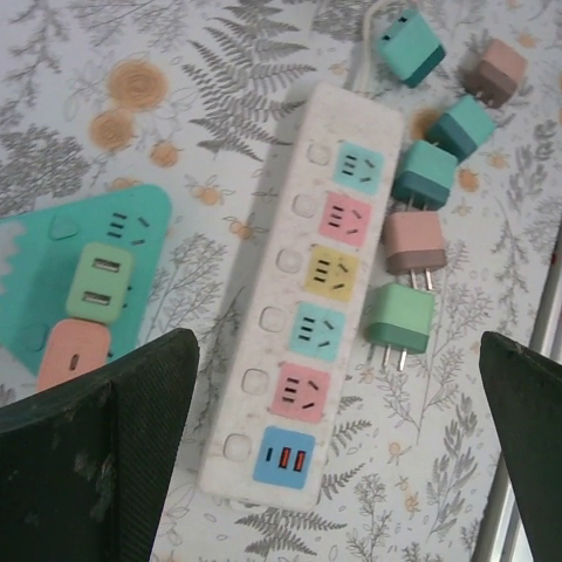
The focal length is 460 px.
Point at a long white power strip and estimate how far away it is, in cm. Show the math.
Position in the image: (269, 351)
Endpoints: (254, 502), (352, 94)
Size in the image = sqrt((352 - 254)^2 + (502 - 94)^2) = 420 px
Real size: about 29.5 cm
Distance = focal length * real size / size in the image = 460 * 29.5 / 420 = 32.3 cm
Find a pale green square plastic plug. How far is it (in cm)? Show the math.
Position in the image: (97, 282)
Endpoints: (91, 320), (109, 245)
Size in the image = sqrt((109 - 91)^2 + (320 - 245)^2) = 77 px
Real size: about 4.0 cm
Distance = focal length * real size / size in the image = 460 * 4.0 / 77 = 23.9 cm
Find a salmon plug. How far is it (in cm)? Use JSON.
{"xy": [73, 351], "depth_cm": 22.9}
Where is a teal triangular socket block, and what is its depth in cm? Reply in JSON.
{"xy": [20, 252], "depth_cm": 26.0}
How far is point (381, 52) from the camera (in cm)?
37.0
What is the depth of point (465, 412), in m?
0.366
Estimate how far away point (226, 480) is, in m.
0.282
